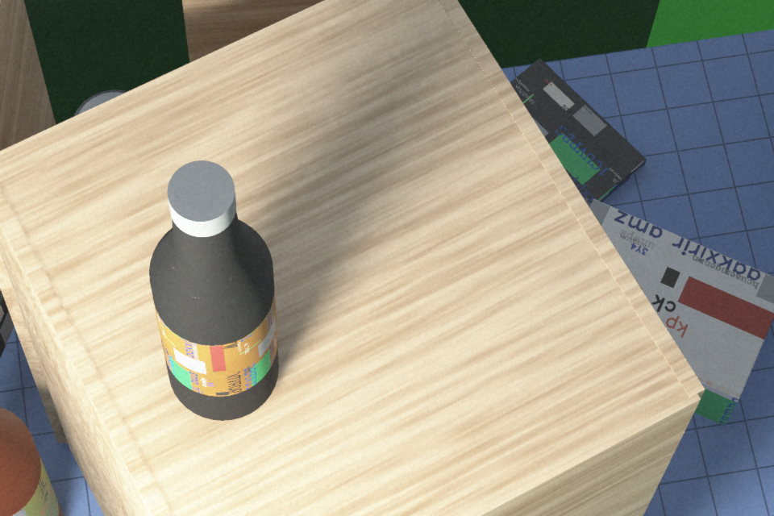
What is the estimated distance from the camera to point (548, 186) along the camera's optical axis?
1.214 metres

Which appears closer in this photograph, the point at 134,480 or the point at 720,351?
the point at 134,480

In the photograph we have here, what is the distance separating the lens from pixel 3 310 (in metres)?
1.686

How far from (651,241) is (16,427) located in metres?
0.530

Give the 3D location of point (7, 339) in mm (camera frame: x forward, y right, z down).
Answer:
(1724, -304, 65)

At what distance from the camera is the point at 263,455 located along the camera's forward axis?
114.8 centimetres

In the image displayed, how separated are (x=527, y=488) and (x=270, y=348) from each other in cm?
16.0

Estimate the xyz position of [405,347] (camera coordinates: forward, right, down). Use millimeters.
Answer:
(1174, 10, 49)

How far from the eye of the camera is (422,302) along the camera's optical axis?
1.185m

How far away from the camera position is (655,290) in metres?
1.687

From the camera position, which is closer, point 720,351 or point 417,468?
point 417,468

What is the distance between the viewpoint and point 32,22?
2.271 metres

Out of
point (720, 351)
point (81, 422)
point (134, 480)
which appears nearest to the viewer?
point (134, 480)

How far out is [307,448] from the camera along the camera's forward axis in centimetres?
115.0

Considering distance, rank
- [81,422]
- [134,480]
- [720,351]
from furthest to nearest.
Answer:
[720,351] > [81,422] > [134,480]

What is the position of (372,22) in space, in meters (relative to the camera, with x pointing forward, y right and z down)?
(1.252, -0.008, -0.137)

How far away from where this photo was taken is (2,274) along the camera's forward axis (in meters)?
1.371

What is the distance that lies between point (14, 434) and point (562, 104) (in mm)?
579

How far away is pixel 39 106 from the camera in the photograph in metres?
1.416

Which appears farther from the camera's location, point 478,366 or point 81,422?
point 81,422

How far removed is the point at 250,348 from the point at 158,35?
1316mm

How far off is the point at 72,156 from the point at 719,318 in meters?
0.647

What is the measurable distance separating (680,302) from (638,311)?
506 millimetres
